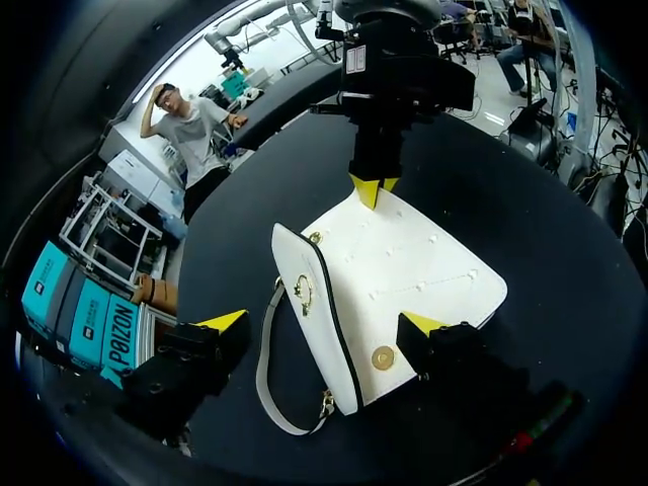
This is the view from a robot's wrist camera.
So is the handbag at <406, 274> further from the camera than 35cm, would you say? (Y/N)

N

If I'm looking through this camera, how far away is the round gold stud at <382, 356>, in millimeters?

132mm

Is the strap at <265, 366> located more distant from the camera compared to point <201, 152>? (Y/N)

N

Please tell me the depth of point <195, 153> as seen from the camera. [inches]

49.6in

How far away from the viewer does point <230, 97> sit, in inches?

130.8in

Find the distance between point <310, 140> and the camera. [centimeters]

45.7cm

